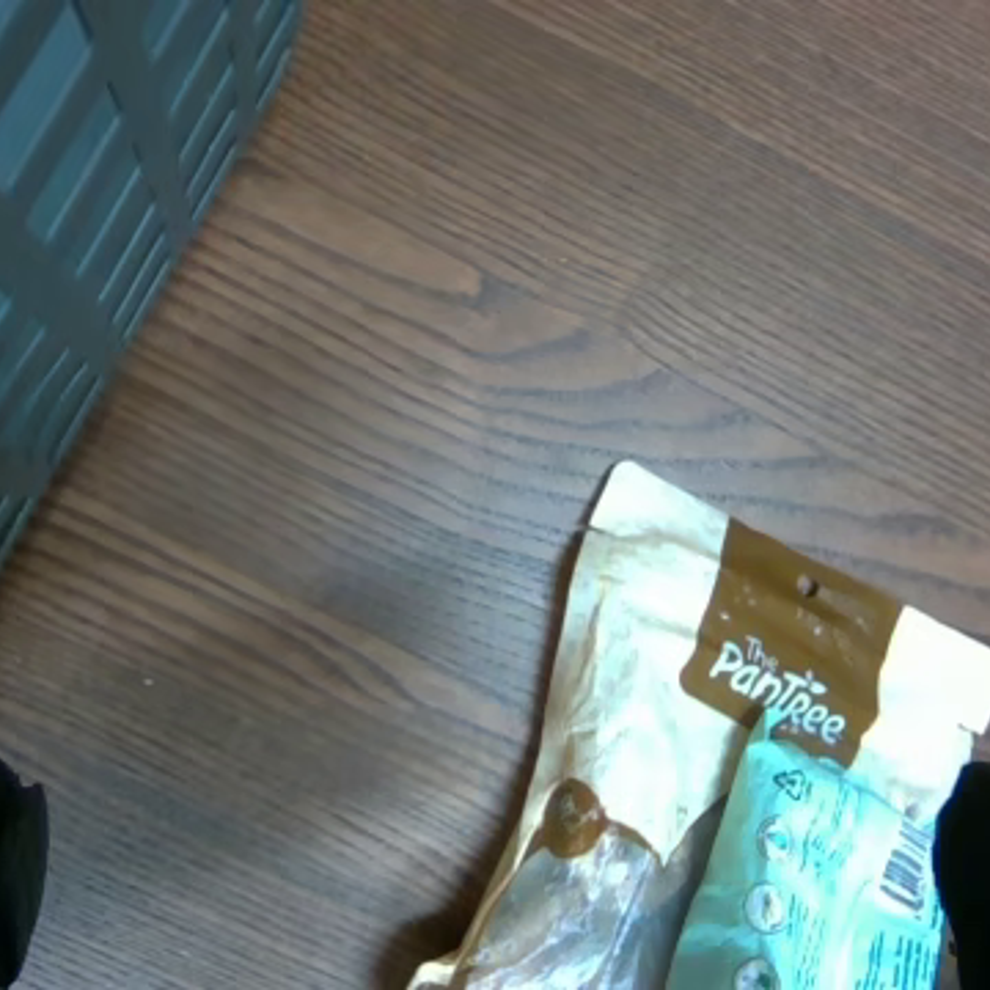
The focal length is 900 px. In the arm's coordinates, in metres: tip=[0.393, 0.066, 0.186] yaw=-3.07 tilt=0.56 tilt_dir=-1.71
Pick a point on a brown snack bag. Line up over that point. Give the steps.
Brown snack bag: pixel (727, 636)
Going straight down, the gripper lands at: (377, 654)
Offset right in the image: about 0.109 m
Offset up in the image: about 0.008 m
Image right, in the arm's axes = (cos(yaw), sin(yaw)) = (cos(-3.07), sin(-3.07)) = (-0.997, -0.072)
Image up, in the arm's axes = (-sin(yaw), cos(yaw)) = (0.072, -0.997)
Move = offset right * image right + offset up * image up = 0.109 * (-0.997, -0.072) + 0.008 * (0.072, -0.997) = (-0.108, -0.016) m
Target = tip + move = (0.393, 0.066) + (-0.108, -0.016) = (0.285, 0.050) m
Length of the move = sqrt((-0.108)^2 + (-0.016)^2) = 0.109 m
Lined up to begin with (within 0.02 m)? 0.109 >= 0.02, so no
